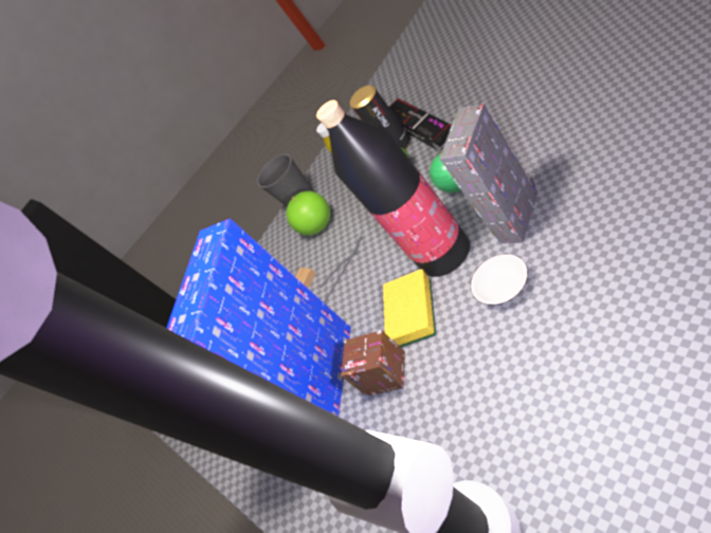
1. Camera distance of the point at (450, 531)? Round it. Answer in a sentence.
The range from the camera to the point at (450, 531) is 0.60 meters.
2. Depth check: is the box seen at (260, 316) in front of the point at (401, 111) from the camera's point of view?
yes
3. Compare the depth of the can seen at (379, 113) and the point at (339, 493). Which is farther? Answer in a sentence.
As for the can seen at (379, 113) and the point at (339, 493), the farther away is the can seen at (379, 113).
4. What depth would a depth sensor at the camera report for the point at (380, 355)? Round it. Answer in a sentence.
Along the camera's viewing axis, the point at (380, 355) is 0.83 meters out.
5. Does the point at (524, 368) lie beyond 0.4 meters of the camera?
yes
6. What's the camera's distance to the point at (311, 367)? Round it. Answer in a sentence.
From the viewpoint of this photo, the point at (311, 367) is 0.87 meters away.
7. Estimate the camera's range to the point at (245, 354). Round it. Answer in a sentence.
By my estimate, the point at (245, 354) is 0.76 meters from the camera.
